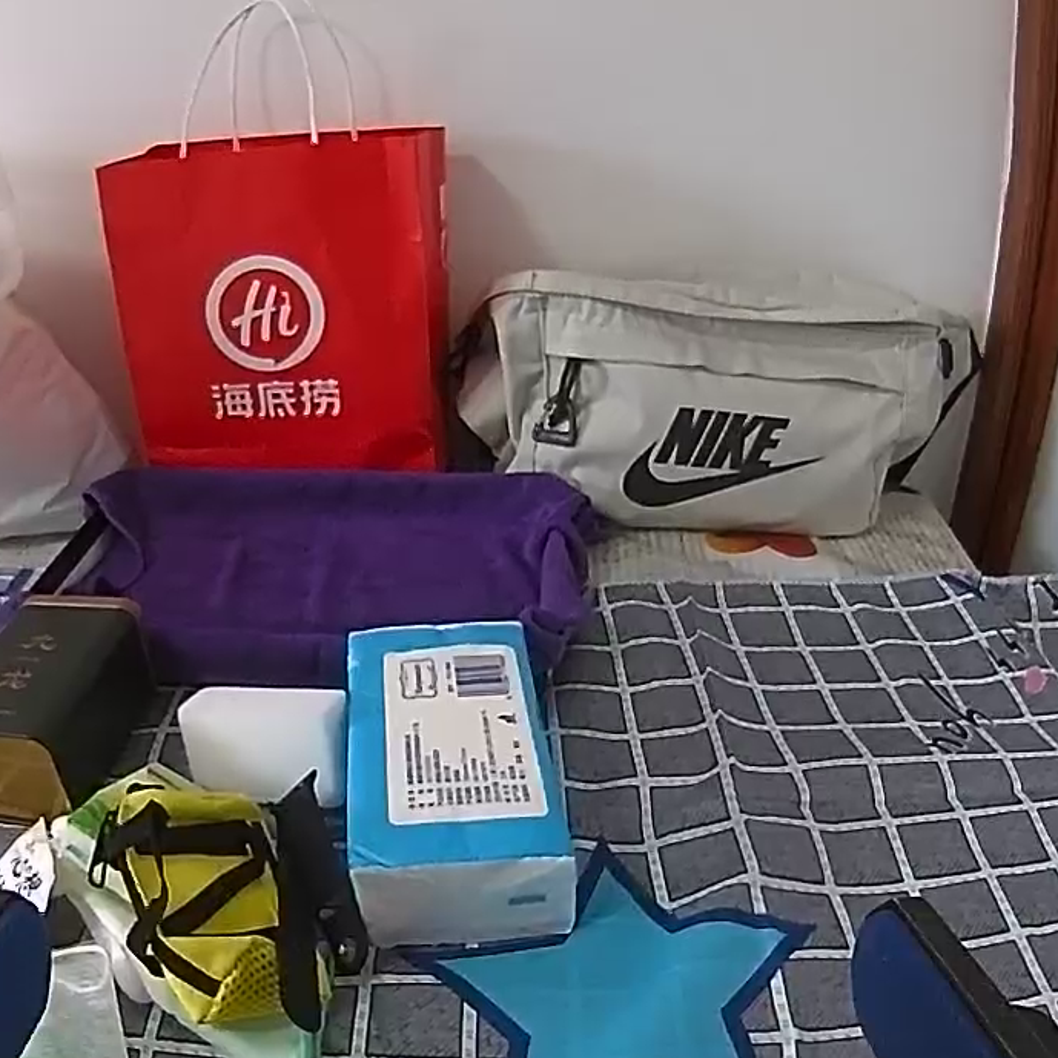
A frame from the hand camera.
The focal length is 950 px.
Confirm or deny: the blue tissue pack is wider than 8 inches. (yes/no)
=> no
The white foam block at (258, 743) and the purple towel: which one is nearer to the camera?
=> the white foam block
What's the z-distance of the blue tissue pack from the camera?
=> 14.1 inches
